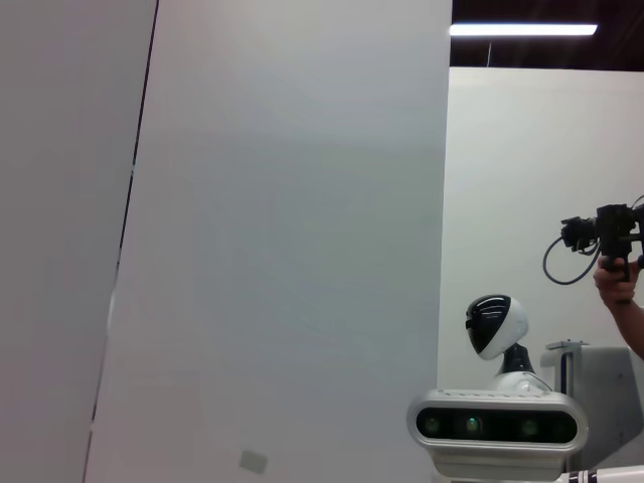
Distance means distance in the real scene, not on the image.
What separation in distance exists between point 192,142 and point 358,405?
1.280 feet

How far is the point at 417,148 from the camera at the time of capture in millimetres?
765

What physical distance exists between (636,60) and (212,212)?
4.005m

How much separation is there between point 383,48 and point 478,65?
3.495 m

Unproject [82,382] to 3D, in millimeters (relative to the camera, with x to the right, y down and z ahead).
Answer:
(-266, 158, 706)

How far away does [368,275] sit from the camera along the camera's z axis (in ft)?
2.416

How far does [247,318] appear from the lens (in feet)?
2.425

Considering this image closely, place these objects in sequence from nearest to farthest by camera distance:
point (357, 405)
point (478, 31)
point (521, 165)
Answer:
point (357, 405) < point (521, 165) < point (478, 31)

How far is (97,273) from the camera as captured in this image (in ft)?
2.378

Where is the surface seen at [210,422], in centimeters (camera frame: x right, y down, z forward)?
(-12.1, 20.7, 71.7)

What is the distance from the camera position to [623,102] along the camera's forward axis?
120.29 inches

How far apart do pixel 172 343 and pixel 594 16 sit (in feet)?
13.036

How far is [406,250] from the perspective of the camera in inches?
29.08

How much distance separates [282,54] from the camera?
2.661 ft

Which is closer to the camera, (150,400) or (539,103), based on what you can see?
(150,400)

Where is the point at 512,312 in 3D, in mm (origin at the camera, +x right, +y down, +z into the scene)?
(612, 211, 1908)

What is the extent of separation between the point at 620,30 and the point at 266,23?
376.6 cm

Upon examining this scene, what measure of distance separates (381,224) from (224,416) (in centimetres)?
29.4

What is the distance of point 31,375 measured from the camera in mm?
612

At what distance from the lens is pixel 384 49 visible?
798 mm

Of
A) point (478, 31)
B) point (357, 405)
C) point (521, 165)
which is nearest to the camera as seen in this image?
point (357, 405)

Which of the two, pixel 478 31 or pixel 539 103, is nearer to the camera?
pixel 539 103

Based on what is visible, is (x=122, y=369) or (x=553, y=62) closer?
(x=122, y=369)
